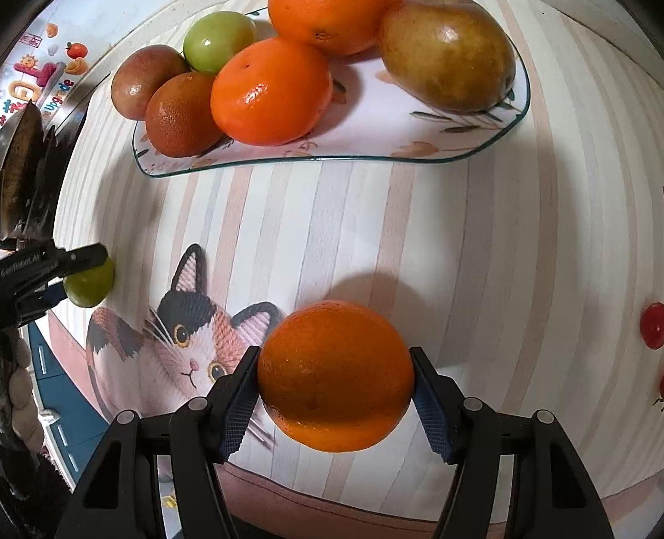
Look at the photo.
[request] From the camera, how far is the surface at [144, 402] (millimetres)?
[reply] Estimated at 171 millimeters.
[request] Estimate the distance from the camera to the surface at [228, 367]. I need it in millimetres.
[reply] Around 147 millimeters.
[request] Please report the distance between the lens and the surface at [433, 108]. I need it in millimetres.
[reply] Depth: 115 millimeters.
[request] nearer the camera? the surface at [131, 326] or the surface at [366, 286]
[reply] It looks like the surface at [366, 286] is nearer.
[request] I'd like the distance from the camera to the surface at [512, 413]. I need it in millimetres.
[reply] Estimated at 104 millimeters.
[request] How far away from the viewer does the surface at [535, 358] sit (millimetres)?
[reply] It's 103 millimeters away.
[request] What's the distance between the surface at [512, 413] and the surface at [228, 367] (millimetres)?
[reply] About 169 millimeters apart.
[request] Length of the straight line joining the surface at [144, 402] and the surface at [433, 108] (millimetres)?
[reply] About 304 millimeters apart.
